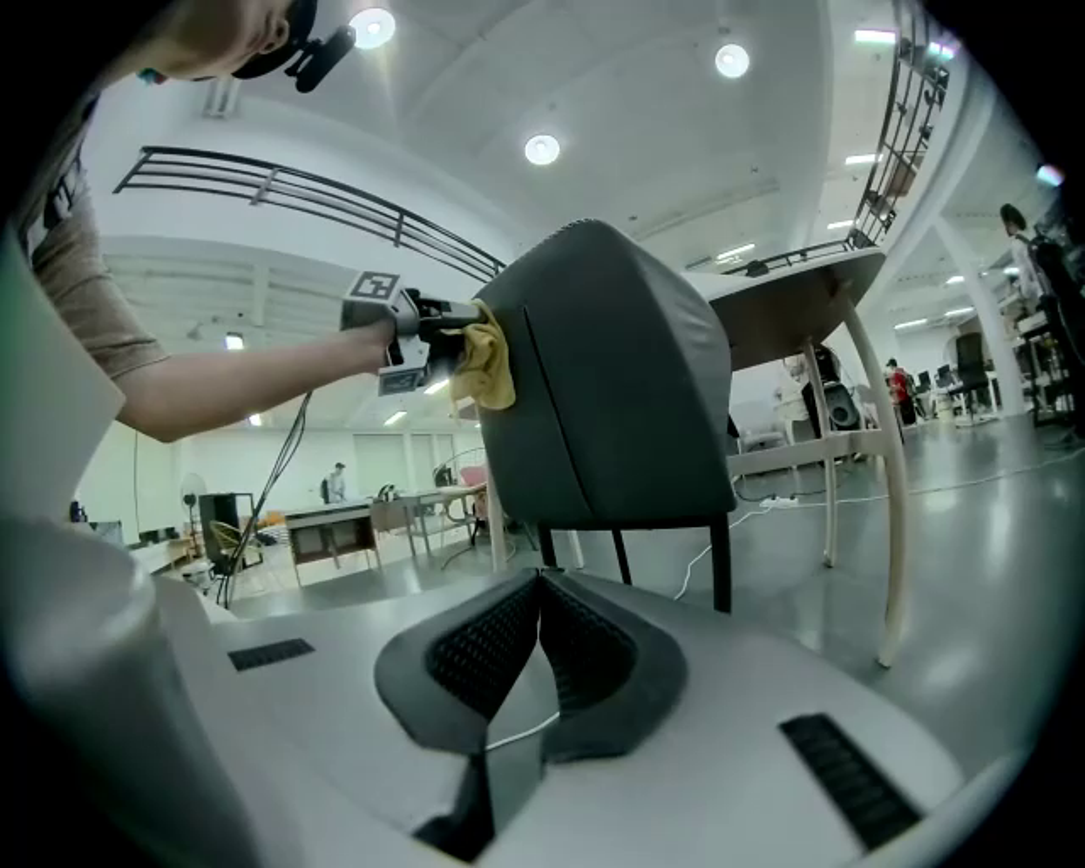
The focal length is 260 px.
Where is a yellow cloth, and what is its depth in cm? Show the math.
Position in the image: (484, 378)
Edge pixels: (480, 302), (483, 407)
Size in the image = √((483 - 480)² + (407 - 302)²) = 105 px
Real size ≈ 16.4 cm
Distance = focal length · real size / size in the image = 260 · 16.4 / 105 = 40.6 cm
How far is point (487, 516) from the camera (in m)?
1.884
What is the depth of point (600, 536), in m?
1.667
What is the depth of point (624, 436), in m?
0.308
